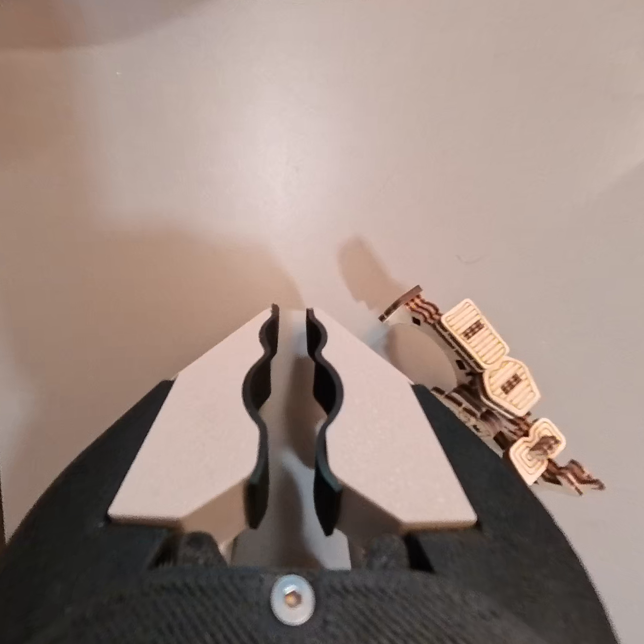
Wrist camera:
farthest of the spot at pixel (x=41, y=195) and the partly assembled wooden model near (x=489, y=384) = the spot at pixel (x=41, y=195)
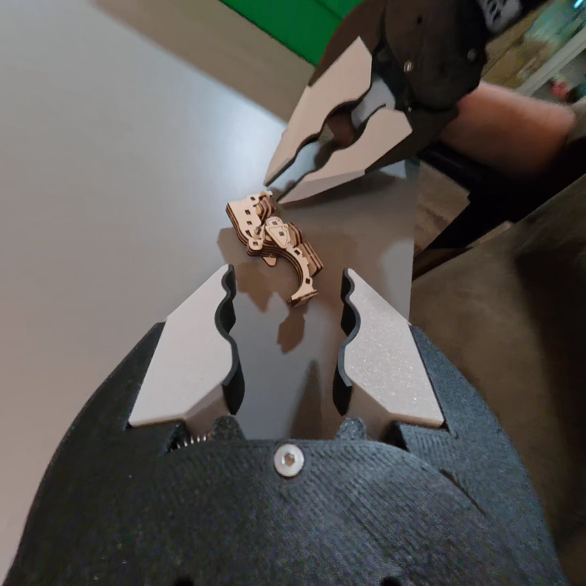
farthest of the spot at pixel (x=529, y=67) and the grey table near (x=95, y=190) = the spot at pixel (x=529, y=67)
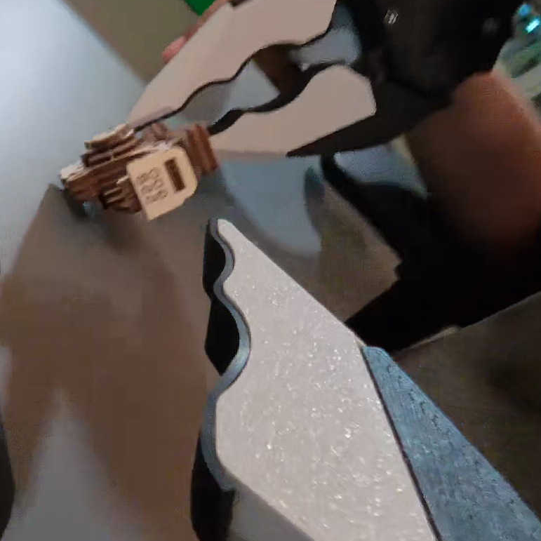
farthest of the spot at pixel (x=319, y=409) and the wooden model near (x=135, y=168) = the wooden model near (x=135, y=168)
